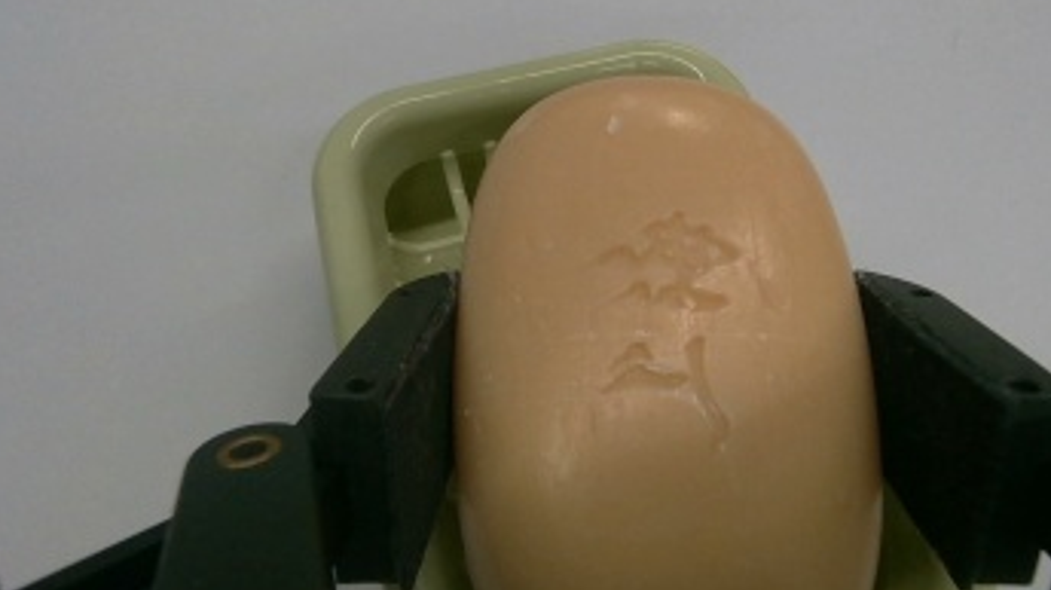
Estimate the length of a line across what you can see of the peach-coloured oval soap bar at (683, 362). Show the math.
Real span ≈ 5.1 cm
Edge pixels: (459, 362), (866, 362)
Span in pixels = 866 - 459 = 407 px
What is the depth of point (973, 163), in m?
0.165
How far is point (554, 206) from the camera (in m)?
0.084
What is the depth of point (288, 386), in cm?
13.1
